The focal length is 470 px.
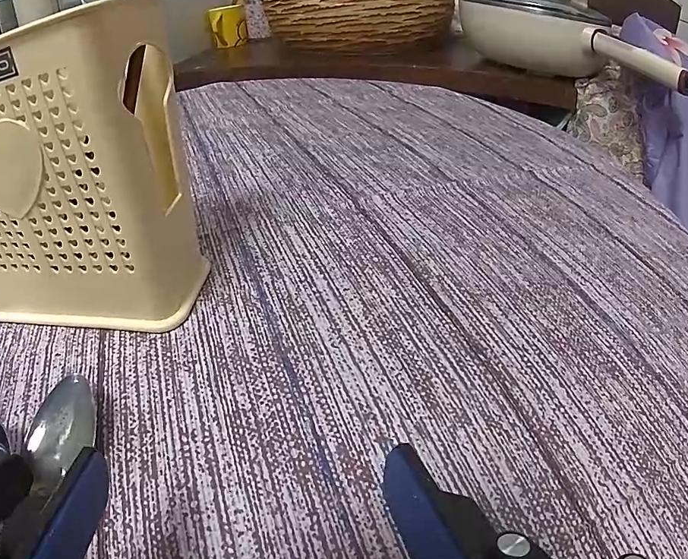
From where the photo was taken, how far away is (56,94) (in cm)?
13.7

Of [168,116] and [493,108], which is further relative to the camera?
[493,108]

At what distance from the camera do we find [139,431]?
0.540ft

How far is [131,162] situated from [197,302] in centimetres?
8.8

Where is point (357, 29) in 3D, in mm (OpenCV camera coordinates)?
(41, -423, 714)

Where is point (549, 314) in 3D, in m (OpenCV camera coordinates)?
(0.105, 0.015, 0.221)

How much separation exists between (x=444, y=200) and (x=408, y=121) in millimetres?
173

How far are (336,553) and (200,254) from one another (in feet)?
0.56

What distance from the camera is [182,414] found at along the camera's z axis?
6.81 inches

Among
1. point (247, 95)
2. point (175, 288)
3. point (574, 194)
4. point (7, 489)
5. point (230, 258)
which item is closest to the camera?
point (7, 489)

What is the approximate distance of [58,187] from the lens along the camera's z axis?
0.541 ft

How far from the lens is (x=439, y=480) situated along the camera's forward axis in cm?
15.1

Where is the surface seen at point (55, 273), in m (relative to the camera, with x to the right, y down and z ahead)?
(-0.138, -0.006, 0.196)

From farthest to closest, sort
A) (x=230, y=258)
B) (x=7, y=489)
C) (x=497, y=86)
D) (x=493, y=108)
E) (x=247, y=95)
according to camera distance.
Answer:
(x=497, y=86) → (x=247, y=95) → (x=493, y=108) → (x=230, y=258) → (x=7, y=489)

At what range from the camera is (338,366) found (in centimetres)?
19.5

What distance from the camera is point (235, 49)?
0.93 m

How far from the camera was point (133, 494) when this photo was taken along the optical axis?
0.465 ft

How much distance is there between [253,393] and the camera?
0.599ft

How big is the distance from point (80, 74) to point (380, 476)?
0.579 ft

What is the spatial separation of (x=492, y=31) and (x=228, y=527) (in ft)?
2.50

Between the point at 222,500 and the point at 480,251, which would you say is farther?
the point at 480,251

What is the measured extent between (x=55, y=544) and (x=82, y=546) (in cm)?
1.4

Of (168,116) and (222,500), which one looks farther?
(168,116)
